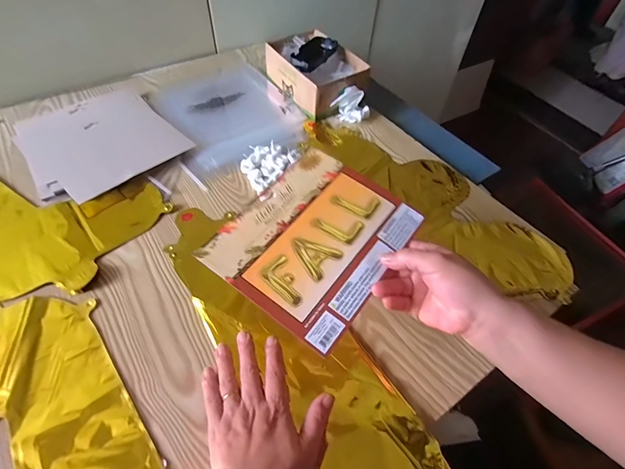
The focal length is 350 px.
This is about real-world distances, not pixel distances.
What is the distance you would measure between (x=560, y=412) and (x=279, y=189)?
13.49 inches

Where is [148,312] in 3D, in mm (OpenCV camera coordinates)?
(-192, 91, 409)

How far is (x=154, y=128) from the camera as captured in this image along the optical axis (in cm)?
59.6

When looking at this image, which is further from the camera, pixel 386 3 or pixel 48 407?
pixel 386 3

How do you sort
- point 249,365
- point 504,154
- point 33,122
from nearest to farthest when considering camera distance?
point 249,365, point 33,122, point 504,154

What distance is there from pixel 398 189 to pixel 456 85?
159.2cm

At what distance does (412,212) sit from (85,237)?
42.4cm

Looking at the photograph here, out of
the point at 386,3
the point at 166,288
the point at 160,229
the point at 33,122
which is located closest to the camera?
the point at 166,288

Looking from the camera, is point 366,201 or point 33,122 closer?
point 366,201

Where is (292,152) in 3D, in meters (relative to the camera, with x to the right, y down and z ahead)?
(-0.033, -0.138, 0.583)

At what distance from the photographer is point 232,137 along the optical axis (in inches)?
24.04

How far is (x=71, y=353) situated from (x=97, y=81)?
1.871 feet

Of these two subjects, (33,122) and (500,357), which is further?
(33,122)

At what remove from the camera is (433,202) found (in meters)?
0.544

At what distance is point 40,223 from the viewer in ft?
1.580

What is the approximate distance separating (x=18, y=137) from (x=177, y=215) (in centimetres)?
32.2

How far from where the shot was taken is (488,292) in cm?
30.3

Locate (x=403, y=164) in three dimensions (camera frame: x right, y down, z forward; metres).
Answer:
(0.152, -0.117, 0.584)

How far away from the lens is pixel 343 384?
364 mm

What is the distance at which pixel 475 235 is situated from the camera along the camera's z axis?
1.637 feet

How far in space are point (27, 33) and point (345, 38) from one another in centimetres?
80.7

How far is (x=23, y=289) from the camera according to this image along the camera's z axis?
1.368 feet

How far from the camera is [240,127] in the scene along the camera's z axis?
0.631 meters
